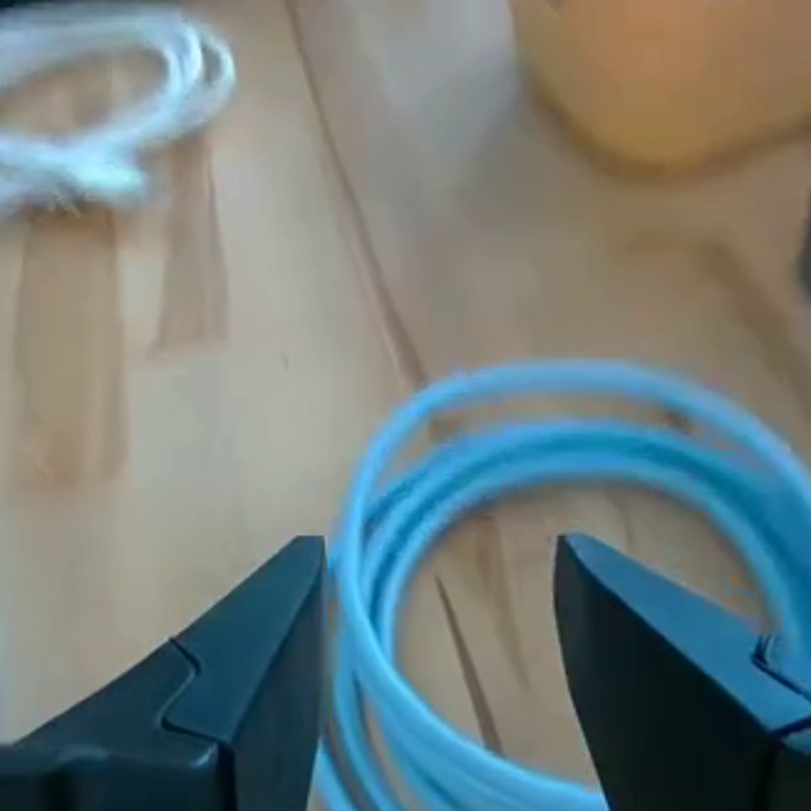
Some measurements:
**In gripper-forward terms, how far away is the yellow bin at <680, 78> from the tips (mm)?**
198mm.

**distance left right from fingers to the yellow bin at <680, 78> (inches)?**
Right: 3.5in.

